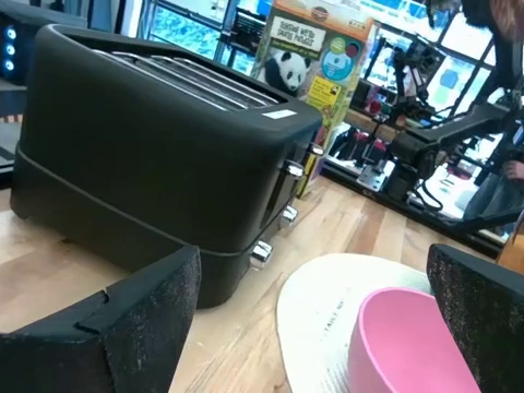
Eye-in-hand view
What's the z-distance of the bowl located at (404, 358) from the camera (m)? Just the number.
0.314

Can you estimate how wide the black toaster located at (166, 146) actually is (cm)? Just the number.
27.4

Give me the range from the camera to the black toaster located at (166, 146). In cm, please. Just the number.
25.1

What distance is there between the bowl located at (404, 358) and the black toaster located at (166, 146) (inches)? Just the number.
10.6

